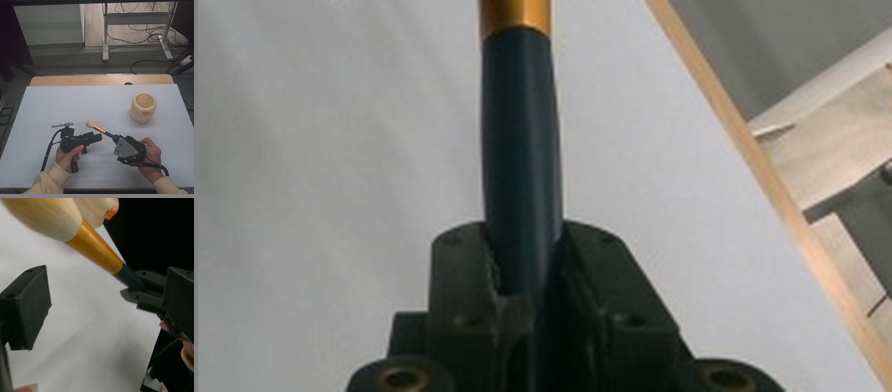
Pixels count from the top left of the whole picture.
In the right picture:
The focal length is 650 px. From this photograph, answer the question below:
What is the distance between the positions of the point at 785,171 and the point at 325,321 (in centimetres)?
223.7

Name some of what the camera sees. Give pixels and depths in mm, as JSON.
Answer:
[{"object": "dark teal handle", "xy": [519, 88], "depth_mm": 92}]

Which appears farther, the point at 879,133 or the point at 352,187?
the point at 879,133

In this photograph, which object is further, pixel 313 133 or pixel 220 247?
pixel 313 133

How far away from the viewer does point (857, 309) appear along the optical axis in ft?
1.629

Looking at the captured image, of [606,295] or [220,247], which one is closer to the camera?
[606,295]

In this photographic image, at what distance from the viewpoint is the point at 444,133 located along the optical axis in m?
0.257

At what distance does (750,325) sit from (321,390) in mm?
239

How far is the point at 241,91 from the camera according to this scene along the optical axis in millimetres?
202

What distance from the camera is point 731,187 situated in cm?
40.9

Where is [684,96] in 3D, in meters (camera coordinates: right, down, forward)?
(0.085, -0.061, 0.429)

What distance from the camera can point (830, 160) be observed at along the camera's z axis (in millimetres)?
2603

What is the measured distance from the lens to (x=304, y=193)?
7.81 inches

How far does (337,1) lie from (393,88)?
0.042 m

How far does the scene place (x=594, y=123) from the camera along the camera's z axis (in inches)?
13.34

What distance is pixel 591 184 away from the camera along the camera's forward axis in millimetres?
310

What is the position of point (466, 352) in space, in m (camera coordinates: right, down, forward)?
(-0.009, 0.017, 0.071)

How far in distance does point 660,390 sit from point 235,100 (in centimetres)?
17.4
